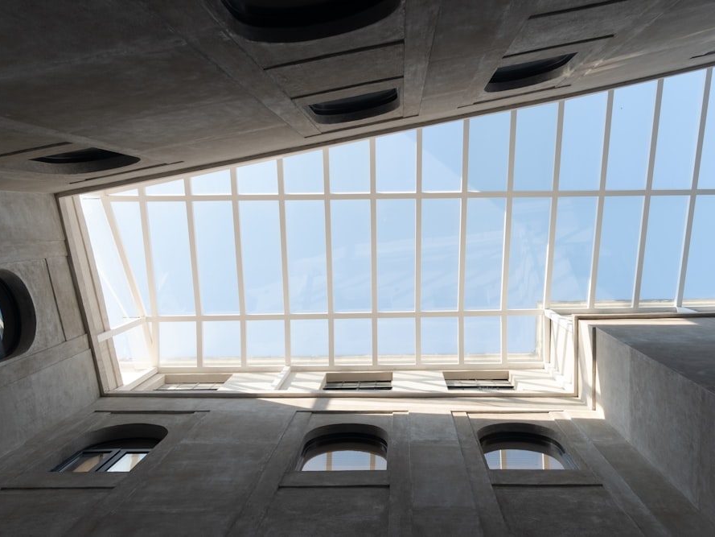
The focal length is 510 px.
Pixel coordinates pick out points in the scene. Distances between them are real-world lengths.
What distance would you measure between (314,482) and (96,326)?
31.2 feet

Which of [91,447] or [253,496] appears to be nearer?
[253,496]

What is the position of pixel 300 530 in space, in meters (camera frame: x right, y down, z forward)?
(-1.03, 4.72, 9.19)

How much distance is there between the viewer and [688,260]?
20990 millimetres

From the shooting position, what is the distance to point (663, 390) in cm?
1069

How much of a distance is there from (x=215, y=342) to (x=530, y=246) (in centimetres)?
1392

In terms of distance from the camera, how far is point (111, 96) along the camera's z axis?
625 centimetres

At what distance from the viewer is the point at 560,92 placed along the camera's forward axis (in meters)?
14.0

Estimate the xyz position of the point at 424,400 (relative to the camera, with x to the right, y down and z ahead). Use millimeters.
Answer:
(2025, 4001, 15444)

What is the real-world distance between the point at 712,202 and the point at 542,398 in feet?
39.4

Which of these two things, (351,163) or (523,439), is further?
(351,163)

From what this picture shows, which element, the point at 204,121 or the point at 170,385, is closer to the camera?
the point at 204,121

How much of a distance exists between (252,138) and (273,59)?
5.48 m

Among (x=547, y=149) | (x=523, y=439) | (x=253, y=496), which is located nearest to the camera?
(x=253, y=496)

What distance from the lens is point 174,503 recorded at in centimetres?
1005

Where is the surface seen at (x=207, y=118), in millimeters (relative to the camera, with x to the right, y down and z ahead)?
(-2482, -2482, 8447)

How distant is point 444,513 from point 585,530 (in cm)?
246

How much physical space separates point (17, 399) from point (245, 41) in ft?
38.3

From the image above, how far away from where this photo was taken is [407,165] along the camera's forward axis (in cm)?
2026

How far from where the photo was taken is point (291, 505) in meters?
10.0

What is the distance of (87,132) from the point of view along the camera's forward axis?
7917mm

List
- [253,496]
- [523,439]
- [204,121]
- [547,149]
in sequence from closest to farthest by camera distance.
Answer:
[204,121], [253,496], [523,439], [547,149]

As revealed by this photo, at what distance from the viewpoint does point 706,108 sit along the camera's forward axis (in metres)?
19.6
